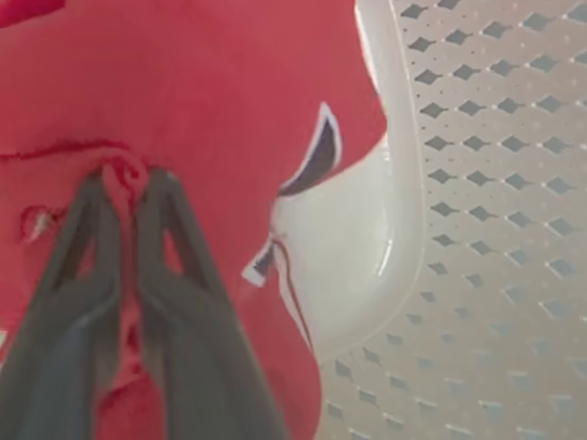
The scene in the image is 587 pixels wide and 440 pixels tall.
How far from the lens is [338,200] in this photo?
0.929ft

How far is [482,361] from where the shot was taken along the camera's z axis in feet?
0.84

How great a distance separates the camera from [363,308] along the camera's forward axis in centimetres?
29.4

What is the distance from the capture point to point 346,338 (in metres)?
0.29

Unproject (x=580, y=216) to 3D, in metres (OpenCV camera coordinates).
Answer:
(0.090, -0.002, 0.239)

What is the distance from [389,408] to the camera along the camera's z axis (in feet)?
0.82

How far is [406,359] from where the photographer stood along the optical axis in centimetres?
27.2

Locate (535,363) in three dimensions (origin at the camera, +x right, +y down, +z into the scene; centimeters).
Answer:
(7.6, 4.6, 24.2)

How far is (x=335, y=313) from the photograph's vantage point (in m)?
0.29

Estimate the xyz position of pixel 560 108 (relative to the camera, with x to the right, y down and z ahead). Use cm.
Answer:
(8.5, -3.7, 23.6)

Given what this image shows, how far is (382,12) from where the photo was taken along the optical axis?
0.27m

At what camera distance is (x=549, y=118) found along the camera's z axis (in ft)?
0.79
